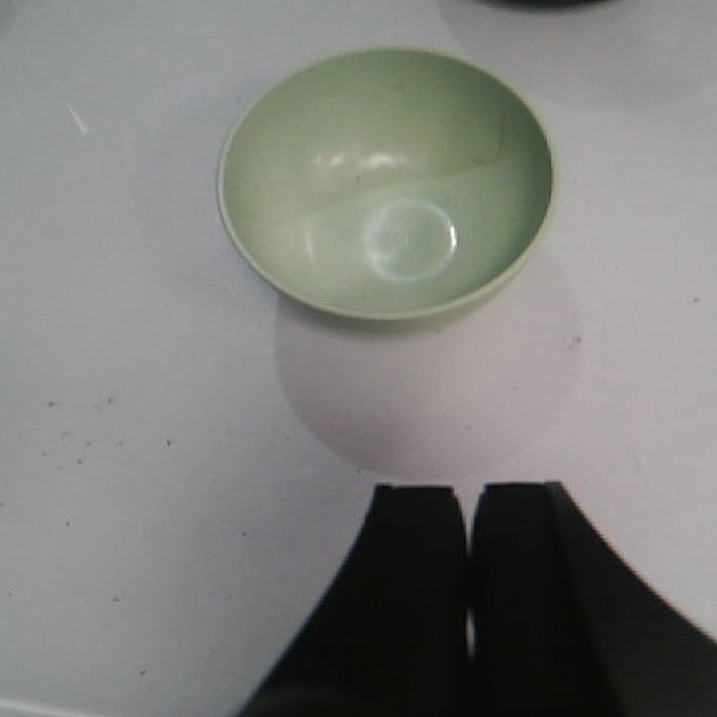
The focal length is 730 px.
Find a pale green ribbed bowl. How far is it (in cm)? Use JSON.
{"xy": [387, 175], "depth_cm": 37.1}
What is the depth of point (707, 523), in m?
0.298
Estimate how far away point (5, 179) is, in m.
0.361
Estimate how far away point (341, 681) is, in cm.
7.1
